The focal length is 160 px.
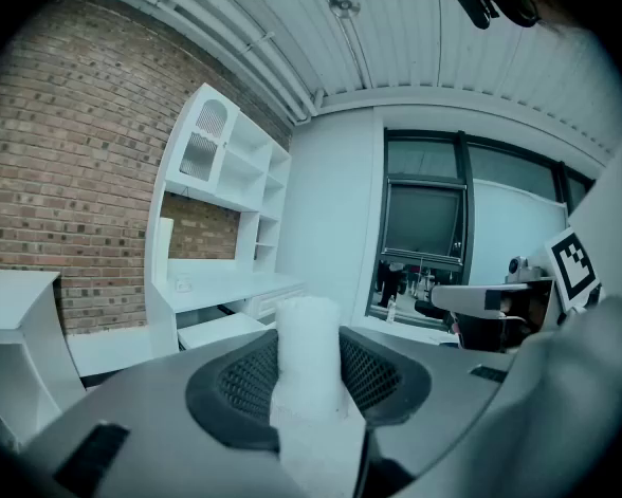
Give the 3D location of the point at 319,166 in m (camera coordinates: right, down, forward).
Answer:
(0.101, -0.882, 1.604)

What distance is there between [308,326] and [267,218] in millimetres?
1340

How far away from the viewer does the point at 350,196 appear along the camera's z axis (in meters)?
1.468

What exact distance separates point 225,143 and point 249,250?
763 millimetres

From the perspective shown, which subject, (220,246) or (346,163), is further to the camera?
(346,163)

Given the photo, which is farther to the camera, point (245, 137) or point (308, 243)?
point (308, 243)

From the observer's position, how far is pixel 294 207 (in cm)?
166.9

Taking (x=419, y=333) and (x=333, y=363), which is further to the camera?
(x=419, y=333)

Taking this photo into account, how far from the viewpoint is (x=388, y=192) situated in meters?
1.570

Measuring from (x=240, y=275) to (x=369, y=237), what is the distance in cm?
111.2

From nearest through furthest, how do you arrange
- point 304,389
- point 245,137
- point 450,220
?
point 304,389
point 245,137
point 450,220

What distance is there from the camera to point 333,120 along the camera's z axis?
5.203ft

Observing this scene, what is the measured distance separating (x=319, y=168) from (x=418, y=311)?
1797 millimetres

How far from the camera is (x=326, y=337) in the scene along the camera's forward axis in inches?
3.71

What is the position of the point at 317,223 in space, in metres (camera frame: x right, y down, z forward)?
(0.068, -0.251, 1.565)

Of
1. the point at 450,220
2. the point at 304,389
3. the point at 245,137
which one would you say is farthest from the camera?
the point at 450,220

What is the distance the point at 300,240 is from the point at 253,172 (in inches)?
30.62

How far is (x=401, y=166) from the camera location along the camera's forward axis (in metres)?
1.552

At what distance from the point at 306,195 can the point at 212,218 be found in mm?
947

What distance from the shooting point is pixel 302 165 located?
168.7cm

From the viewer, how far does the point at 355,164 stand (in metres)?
1.467

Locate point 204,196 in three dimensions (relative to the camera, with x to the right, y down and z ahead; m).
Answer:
(-0.642, -0.328, 0.835)

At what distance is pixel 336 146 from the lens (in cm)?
155.2
